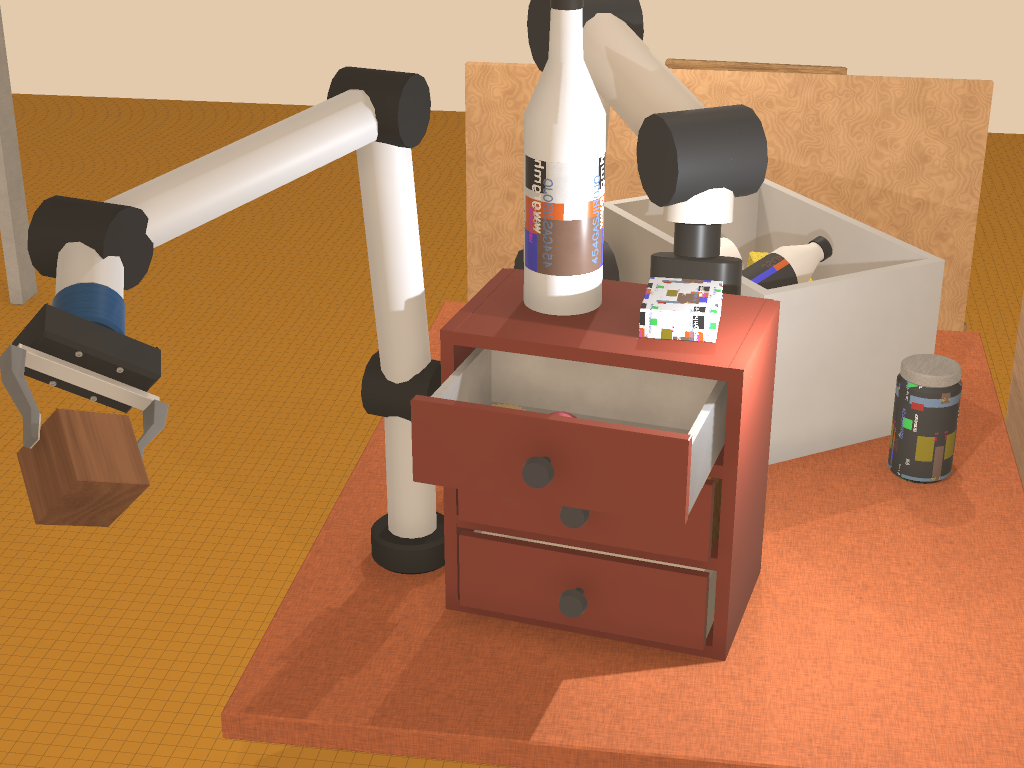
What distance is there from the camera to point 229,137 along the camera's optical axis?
20.663 ft

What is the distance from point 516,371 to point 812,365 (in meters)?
0.480

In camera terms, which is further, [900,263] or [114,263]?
[900,263]

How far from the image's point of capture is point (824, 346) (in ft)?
6.159

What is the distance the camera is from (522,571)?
1.555 meters

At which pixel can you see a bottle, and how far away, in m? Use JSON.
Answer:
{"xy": [564, 176], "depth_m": 1.469}

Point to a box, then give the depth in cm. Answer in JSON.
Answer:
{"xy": [681, 309], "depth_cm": 146.2}

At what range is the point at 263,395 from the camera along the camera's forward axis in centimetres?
407.8

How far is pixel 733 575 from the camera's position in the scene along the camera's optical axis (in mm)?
1509

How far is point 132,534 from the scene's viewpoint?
3.427 metres

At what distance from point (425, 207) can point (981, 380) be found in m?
3.530

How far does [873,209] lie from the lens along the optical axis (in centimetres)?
248.6

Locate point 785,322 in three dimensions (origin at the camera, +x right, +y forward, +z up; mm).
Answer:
(314, 1837, 71)

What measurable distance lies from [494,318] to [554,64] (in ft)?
0.799

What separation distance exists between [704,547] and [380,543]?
37.2 cm

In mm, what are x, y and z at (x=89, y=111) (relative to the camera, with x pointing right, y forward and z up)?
(-1758, 6665, 1134)

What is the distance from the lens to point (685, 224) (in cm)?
172.8

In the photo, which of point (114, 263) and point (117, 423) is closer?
point (117, 423)

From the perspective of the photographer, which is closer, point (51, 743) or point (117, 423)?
point (117, 423)
